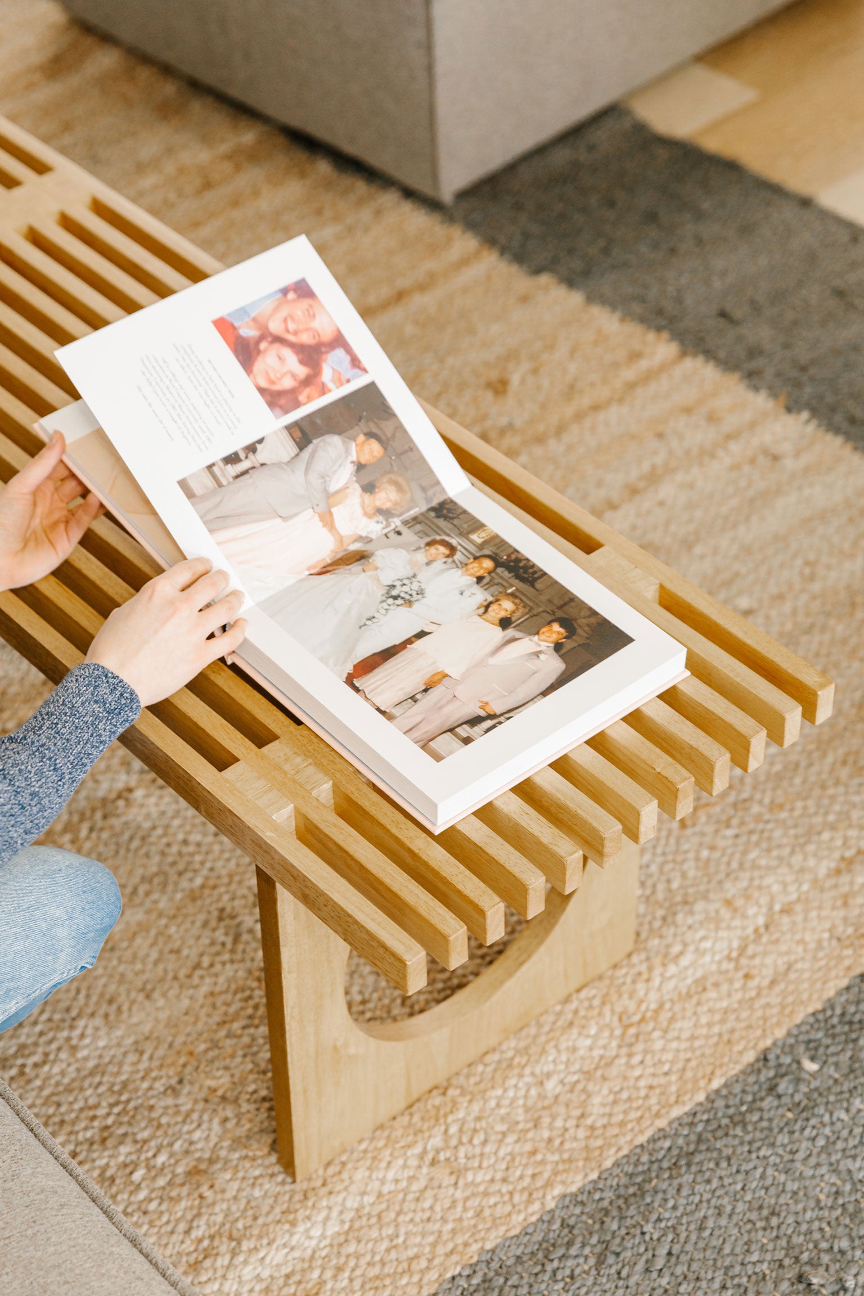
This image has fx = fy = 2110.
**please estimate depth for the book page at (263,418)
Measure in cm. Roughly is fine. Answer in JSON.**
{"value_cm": 164}

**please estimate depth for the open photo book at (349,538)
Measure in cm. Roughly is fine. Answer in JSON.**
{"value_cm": 163}

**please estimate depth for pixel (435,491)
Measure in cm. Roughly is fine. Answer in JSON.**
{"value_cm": 165}

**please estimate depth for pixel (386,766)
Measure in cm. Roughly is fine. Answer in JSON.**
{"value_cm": 148}

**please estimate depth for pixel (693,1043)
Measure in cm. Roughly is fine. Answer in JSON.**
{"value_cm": 186}

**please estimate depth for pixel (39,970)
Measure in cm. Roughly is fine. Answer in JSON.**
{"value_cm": 154}

